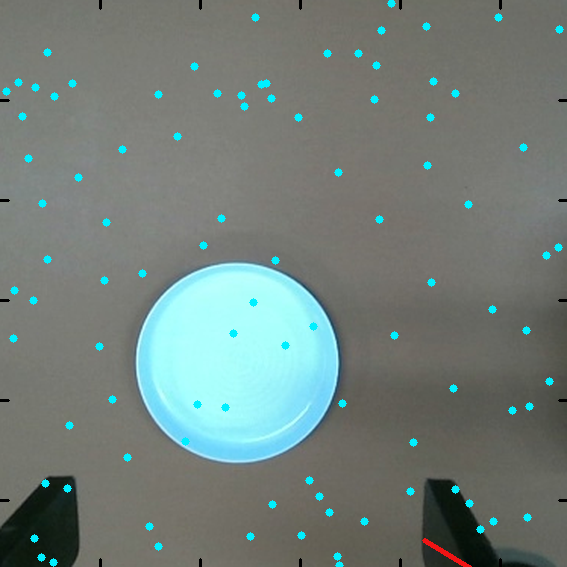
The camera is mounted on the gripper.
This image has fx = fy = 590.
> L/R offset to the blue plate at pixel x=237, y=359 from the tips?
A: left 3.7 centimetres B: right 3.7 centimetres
A
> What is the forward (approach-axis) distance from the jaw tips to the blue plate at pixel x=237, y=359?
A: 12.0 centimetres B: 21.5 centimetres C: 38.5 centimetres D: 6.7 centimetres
C
